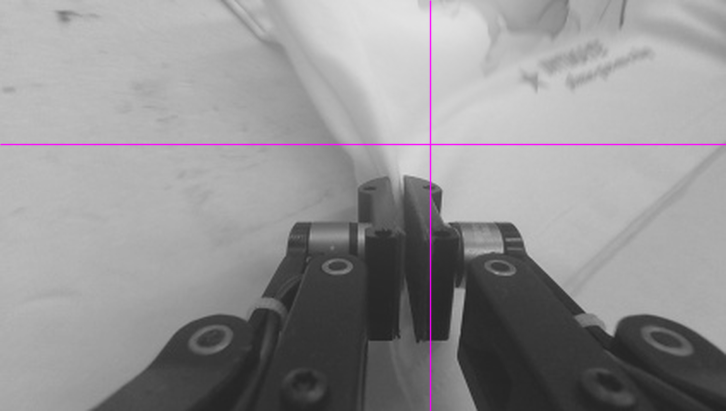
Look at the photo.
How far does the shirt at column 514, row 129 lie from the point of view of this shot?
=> 16.4 cm
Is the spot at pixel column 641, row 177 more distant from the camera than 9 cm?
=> yes
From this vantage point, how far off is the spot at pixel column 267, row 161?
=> 13.0 cm
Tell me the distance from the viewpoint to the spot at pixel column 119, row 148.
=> 12.0 cm
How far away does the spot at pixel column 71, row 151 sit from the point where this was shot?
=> 11.5 cm
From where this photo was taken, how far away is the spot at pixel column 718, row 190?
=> 17.8 cm
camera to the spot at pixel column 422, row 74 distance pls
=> 16.2 cm
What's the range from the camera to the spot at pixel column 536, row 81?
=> 18.2 cm
